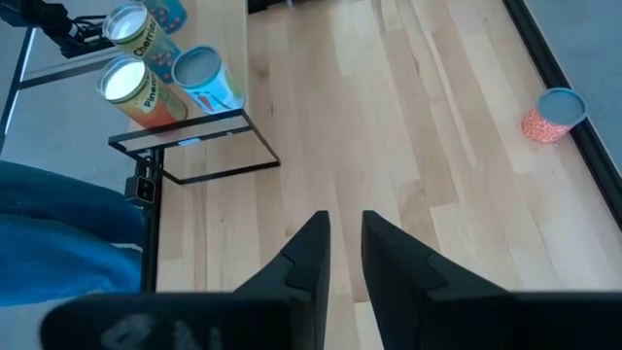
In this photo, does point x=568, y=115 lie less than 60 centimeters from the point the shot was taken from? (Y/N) Y
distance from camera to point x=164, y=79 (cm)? 48.7
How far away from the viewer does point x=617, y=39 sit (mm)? 1384
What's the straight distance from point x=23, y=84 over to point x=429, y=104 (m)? 2.767
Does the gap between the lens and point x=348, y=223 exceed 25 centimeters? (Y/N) Y
